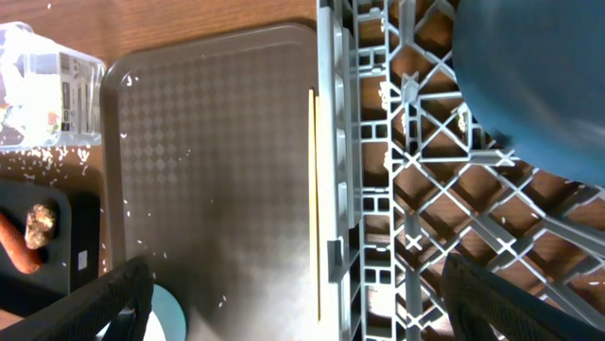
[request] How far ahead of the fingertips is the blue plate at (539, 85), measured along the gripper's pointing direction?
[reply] 10 cm ahead.
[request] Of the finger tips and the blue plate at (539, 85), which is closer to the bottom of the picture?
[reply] The finger tips are closer to the bottom edge than the blue plate at (539, 85).
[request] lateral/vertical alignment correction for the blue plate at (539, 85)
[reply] Shift 13 cm to the right and 4 cm up.
